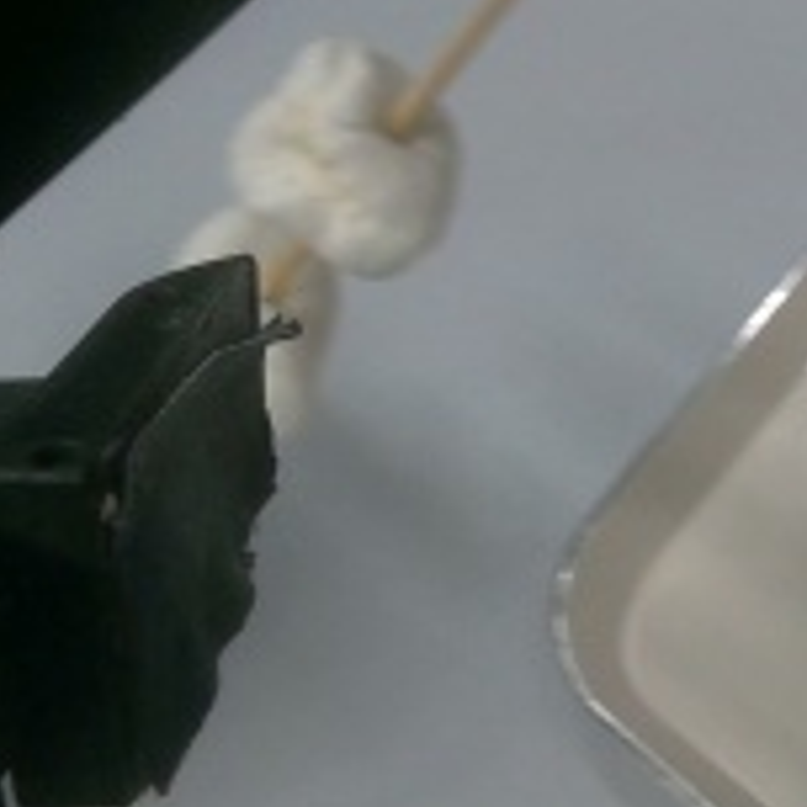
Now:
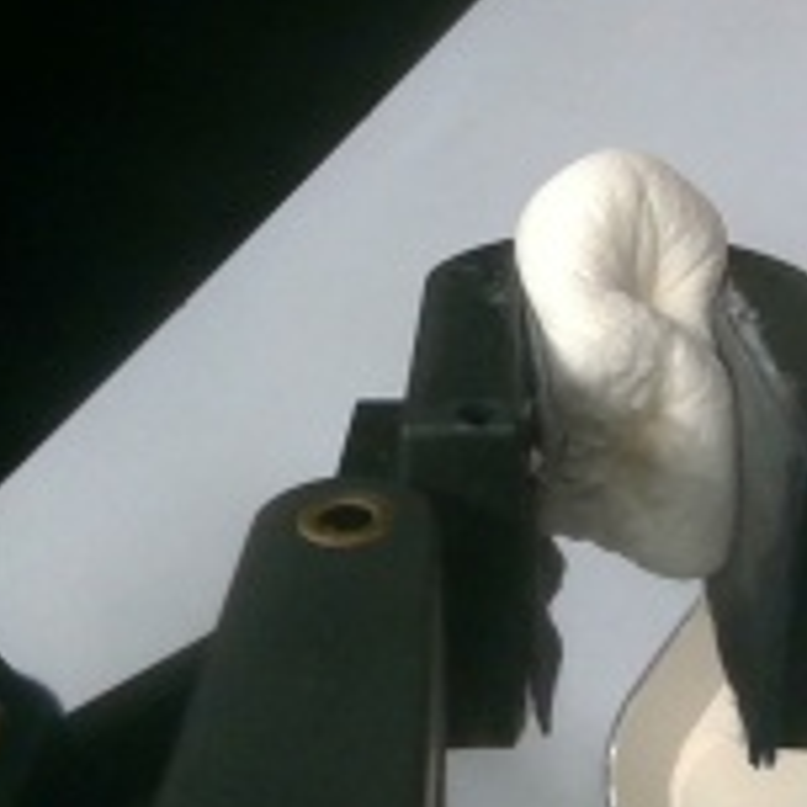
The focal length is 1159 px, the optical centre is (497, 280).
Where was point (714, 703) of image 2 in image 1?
[680, 533]
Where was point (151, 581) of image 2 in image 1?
hidden
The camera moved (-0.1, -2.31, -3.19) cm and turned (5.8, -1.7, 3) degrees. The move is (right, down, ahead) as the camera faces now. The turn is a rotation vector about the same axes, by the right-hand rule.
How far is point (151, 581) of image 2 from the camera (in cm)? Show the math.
Match in image 1: hidden, so can't triangulate
Depth by eye ≈ 40.5 cm
